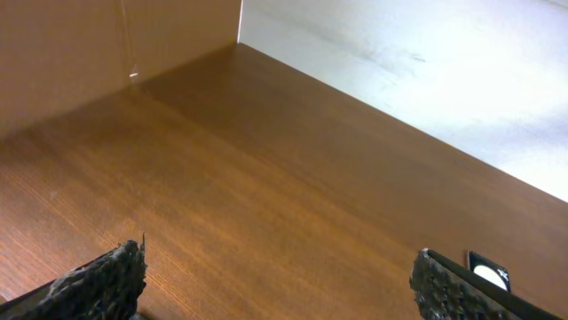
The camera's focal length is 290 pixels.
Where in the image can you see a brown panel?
(61, 53)
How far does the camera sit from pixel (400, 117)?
32.3 inches.
